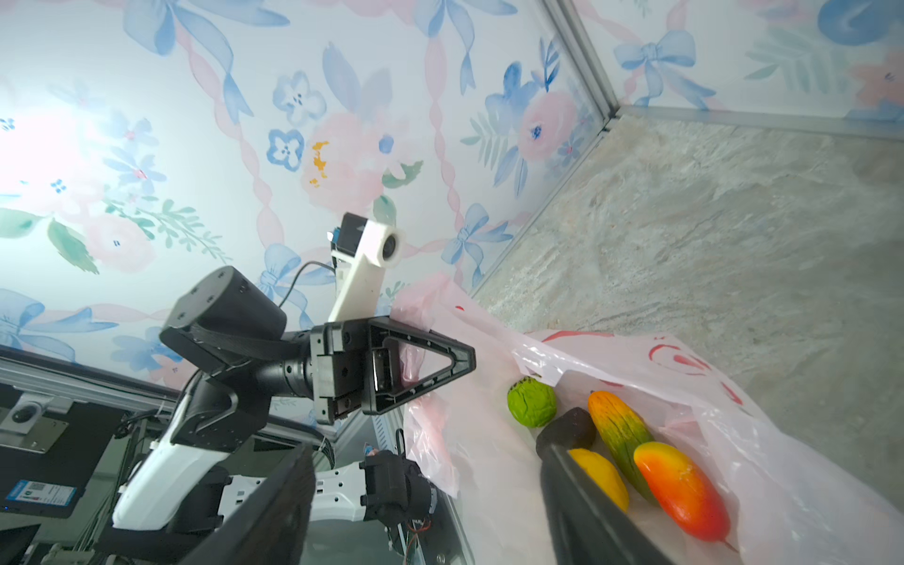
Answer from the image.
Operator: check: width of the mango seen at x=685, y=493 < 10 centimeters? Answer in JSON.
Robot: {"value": true}
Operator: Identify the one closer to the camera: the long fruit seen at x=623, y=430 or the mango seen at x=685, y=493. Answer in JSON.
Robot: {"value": "mango"}
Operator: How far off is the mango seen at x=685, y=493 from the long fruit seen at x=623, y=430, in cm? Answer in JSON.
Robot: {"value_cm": 7.7}
